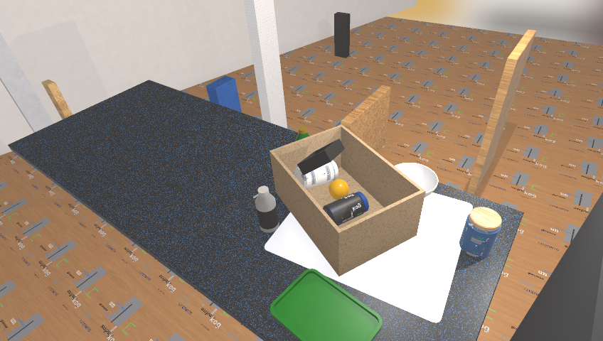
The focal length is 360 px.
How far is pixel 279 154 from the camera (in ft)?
3.62

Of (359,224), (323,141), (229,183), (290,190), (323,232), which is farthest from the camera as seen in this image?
(229,183)

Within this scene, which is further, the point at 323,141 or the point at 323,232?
the point at 323,141

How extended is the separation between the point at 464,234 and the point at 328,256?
1.176ft

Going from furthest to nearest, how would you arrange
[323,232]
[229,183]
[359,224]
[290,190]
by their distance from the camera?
[229,183]
[290,190]
[323,232]
[359,224]

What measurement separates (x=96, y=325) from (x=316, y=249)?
4.946 ft

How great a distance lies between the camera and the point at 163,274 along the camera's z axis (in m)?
2.07

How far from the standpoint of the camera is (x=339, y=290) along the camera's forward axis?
889mm

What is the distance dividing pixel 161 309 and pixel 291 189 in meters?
1.31

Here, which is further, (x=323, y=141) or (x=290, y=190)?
(x=323, y=141)

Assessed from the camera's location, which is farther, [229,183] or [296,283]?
[229,183]

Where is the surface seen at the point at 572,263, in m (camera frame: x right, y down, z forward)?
(0.685, 0.234, 0.911)

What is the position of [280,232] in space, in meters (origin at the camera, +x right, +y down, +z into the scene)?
(-0.061, 0.182, 1.058)

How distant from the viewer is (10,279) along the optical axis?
2.12 m

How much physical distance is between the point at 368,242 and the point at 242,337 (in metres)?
1.15

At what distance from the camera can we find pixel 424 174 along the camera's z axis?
1169 millimetres

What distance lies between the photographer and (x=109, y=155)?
1428 millimetres

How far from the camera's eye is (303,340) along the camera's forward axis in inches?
31.38

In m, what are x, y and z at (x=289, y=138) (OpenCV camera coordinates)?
(-0.047, -0.129, 1.439)

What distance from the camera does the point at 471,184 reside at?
2.34 m

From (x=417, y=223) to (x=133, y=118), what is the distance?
1331 millimetres

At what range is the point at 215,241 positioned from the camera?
3.443ft

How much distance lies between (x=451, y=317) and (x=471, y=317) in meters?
0.04
